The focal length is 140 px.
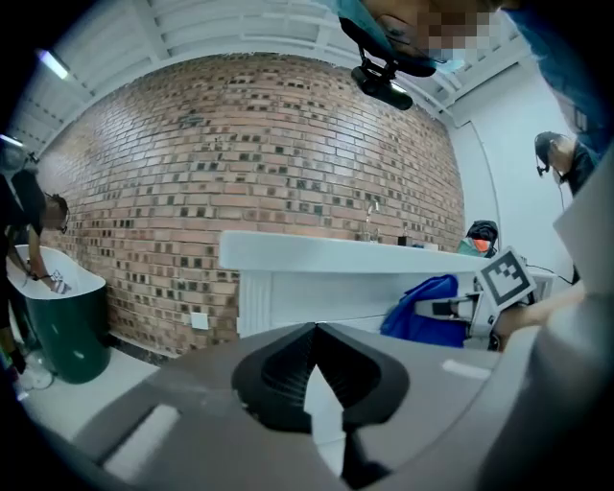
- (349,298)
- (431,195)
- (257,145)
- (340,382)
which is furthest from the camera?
(431,195)

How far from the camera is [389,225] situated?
0.823 m

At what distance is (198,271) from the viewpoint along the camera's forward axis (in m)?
0.588

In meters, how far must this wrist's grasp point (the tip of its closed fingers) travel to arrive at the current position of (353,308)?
0.171

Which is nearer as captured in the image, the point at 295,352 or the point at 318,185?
the point at 295,352

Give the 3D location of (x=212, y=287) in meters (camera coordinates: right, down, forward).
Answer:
(-0.480, 0.177, 0.605)

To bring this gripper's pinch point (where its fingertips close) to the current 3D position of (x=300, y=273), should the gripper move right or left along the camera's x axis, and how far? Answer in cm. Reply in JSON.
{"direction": "left", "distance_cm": 2.7}

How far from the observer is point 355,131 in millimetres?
762

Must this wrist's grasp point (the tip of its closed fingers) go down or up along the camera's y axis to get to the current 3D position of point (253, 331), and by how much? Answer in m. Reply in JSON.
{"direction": "down", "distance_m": 0.081}

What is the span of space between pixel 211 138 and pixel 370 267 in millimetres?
971

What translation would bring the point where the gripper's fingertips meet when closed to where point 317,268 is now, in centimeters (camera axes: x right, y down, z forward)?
(-0.2, -3.0, 8.1)

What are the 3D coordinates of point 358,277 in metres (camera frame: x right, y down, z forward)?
(0.084, 0.050, 0.256)

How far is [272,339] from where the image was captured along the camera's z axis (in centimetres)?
7.7

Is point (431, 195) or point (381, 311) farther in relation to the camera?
point (431, 195)

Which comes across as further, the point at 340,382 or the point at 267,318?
the point at 267,318

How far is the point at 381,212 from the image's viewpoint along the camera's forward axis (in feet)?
2.649

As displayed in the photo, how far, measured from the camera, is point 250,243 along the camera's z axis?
0.171 m

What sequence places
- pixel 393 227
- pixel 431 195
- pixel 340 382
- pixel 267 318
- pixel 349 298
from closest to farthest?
pixel 340 382
pixel 267 318
pixel 349 298
pixel 393 227
pixel 431 195

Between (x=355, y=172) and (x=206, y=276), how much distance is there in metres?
0.968

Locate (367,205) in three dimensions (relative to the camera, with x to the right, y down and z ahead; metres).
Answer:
(0.319, -0.259, 0.785)

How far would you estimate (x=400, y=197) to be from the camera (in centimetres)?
84.4

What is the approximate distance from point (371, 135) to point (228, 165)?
2.999 ft

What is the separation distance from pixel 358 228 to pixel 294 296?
64.1cm

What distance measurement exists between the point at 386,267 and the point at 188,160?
98.3 cm

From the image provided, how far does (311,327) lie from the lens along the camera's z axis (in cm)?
9.7

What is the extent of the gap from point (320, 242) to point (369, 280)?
5.46 inches

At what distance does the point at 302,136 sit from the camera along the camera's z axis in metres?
0.688
